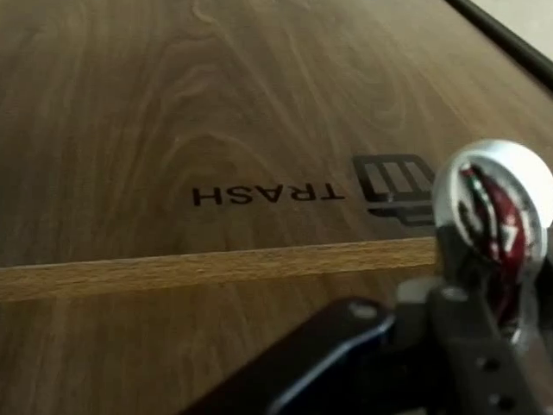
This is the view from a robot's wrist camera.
distance from camera to the bin icon at x=393, y=189 (cm) = 37
far object the point at x=343, y=89 vs the point at x=292, y=9 = point at x=292, y=9
the point at x=329, y=27 camera distance (cm) = 59
